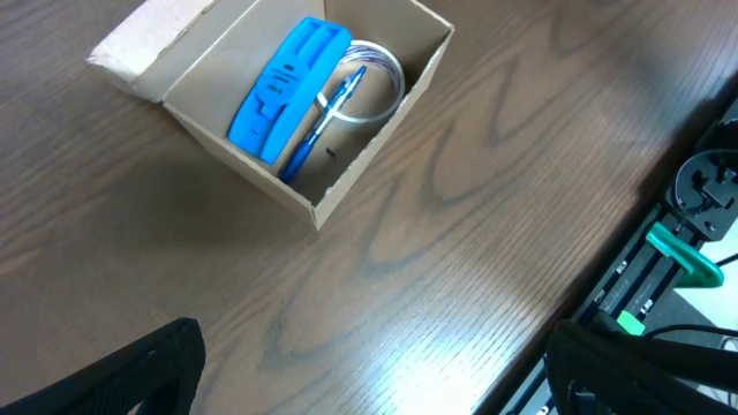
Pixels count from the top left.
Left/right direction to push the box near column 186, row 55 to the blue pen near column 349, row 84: right.
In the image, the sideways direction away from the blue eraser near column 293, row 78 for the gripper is right.
